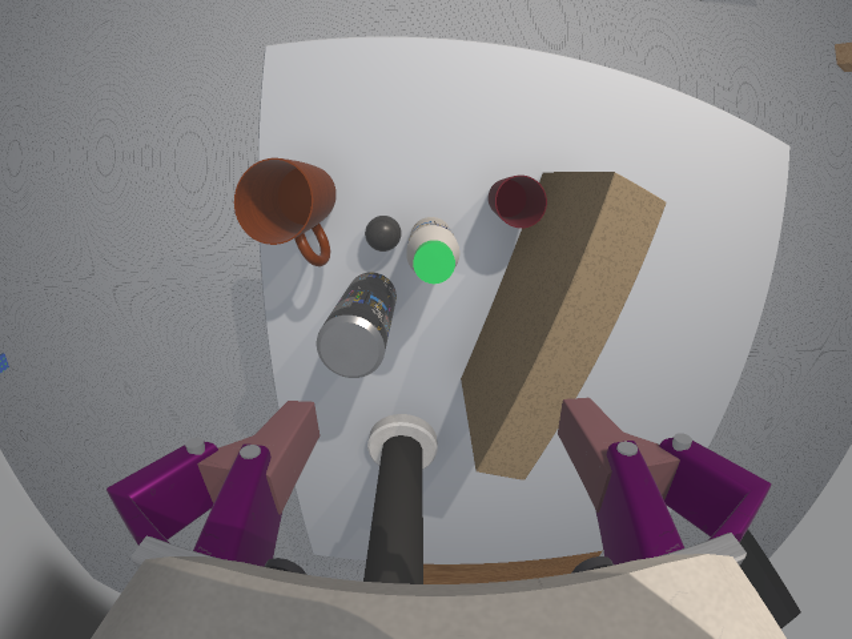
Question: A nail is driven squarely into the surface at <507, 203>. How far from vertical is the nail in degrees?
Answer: 0

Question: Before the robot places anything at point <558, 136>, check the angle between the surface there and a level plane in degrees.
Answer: 0

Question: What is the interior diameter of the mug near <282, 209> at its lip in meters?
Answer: 0.07

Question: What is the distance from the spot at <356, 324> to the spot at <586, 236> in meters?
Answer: 0.17

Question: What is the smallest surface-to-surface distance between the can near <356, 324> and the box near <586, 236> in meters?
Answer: 0.10

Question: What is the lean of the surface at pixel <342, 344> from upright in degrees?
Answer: 90

